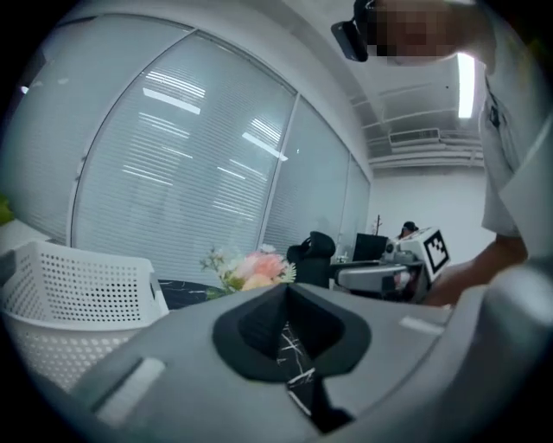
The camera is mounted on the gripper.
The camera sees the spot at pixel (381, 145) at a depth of 2.161m.
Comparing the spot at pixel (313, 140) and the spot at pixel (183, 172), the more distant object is the spot at pixel (313, 140).
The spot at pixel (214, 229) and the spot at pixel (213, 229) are 0.005m apart.
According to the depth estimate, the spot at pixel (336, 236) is 1.545m from the camera.
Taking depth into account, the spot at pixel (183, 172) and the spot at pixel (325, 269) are 1.082m apart.
